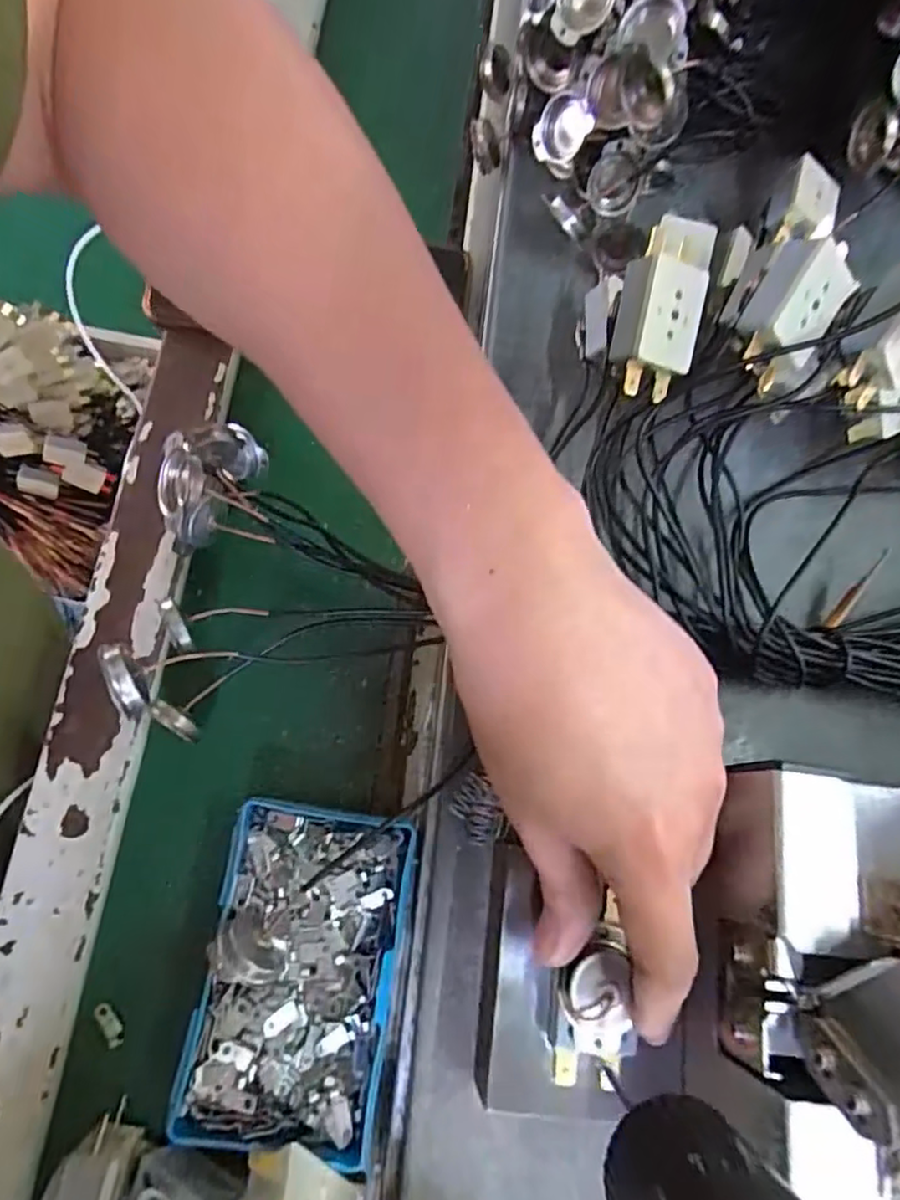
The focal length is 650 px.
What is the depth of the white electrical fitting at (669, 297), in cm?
25.7
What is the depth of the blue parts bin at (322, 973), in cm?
24.5
